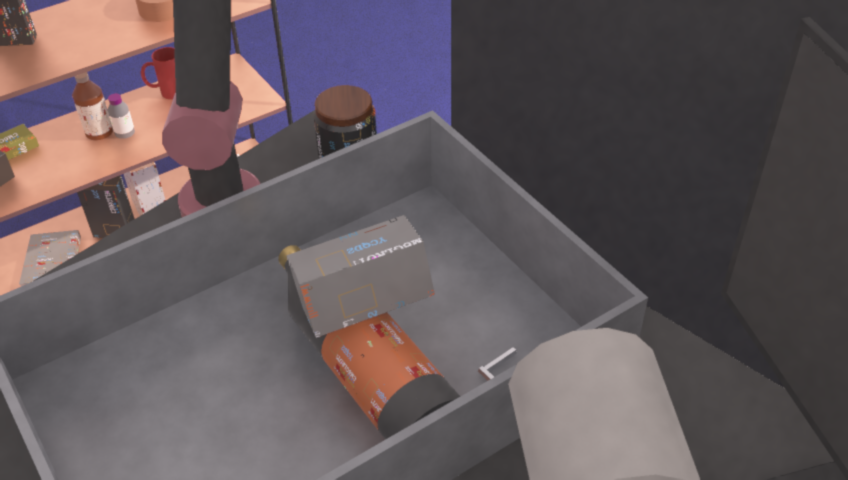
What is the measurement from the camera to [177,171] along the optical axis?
2.72 m

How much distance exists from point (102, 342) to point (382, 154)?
41.1 cm

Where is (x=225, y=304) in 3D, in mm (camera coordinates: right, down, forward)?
(-242, 79, 1178)

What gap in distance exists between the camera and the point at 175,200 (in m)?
1.32

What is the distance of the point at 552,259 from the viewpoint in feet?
3.72

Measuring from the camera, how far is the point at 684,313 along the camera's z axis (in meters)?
1.61

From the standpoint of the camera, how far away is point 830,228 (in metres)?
0.81

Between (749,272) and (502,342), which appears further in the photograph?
(502,342)

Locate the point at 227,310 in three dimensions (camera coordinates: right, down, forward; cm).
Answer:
(-23.8, 8.5, 117.1)

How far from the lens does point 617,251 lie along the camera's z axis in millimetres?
1645

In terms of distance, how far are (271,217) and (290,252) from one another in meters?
0.06

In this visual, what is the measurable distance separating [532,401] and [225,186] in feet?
2.31

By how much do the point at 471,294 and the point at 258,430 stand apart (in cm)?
30.7

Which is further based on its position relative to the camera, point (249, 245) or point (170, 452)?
point (249, 245)

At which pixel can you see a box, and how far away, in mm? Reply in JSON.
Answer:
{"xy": [361, 275], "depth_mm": 1003}

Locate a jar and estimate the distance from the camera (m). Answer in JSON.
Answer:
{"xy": [343, 118], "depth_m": 1.265}

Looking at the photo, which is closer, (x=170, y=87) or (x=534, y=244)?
(x=534, y=244)

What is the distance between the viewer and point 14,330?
3.487ft

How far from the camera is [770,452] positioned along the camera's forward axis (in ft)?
3.34
